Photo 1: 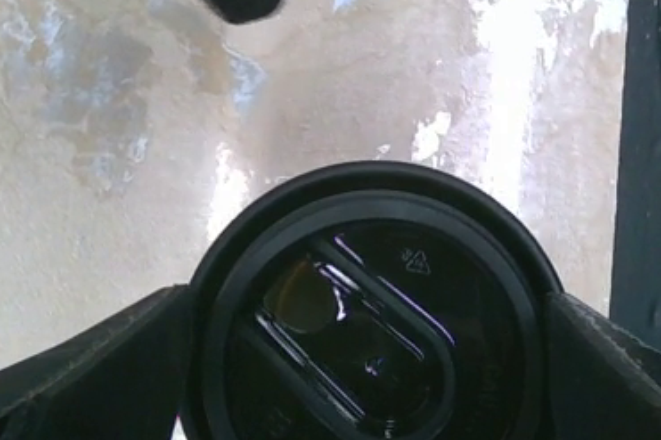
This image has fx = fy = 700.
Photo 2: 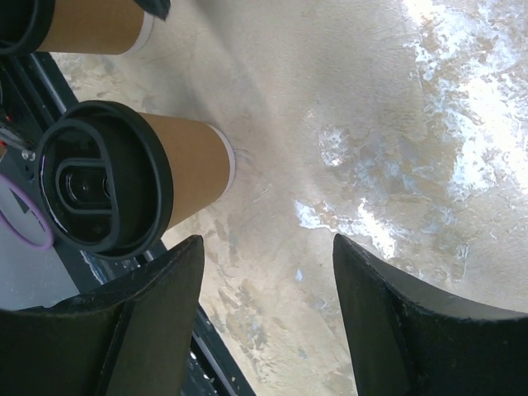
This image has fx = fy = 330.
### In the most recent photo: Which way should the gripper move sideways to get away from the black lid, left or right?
right

